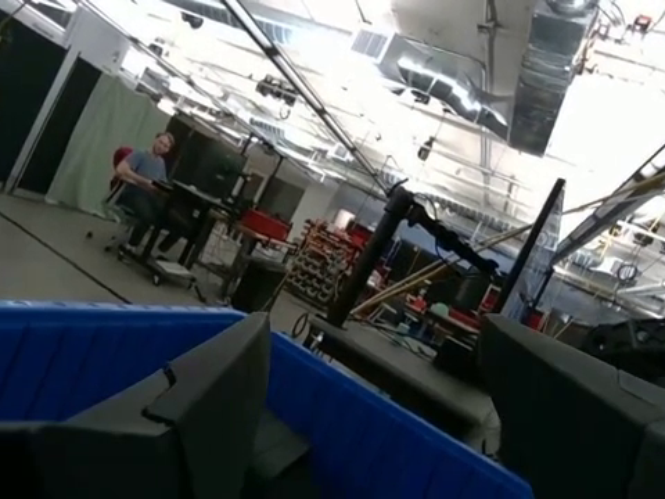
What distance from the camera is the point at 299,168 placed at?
495.7 cm

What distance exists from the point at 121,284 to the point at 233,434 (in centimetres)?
336.8

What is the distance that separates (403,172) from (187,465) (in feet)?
15.60

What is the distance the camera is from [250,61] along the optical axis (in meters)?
4.59

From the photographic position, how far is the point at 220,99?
484.1 cm

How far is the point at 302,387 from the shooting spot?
539 millimetres

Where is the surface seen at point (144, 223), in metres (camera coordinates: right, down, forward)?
(-1.509, -0.206, 3.606)

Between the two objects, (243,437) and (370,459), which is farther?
(370,459)

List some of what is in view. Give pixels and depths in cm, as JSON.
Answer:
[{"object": "seated person", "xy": [146, 175], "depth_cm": 363.7}]

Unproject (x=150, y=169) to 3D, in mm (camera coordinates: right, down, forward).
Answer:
(-1486, -650, 3657)

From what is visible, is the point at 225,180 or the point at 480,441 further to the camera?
the point at 225,180

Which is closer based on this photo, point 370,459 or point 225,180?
point 370,459

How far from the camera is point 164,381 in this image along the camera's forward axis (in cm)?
6.9

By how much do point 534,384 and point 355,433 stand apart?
46.8 centimetres

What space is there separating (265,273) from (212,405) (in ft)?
11.69

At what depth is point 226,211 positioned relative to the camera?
11.676 ft

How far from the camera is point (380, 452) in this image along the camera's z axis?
19.70 inches

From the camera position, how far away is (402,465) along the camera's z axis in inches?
19.37
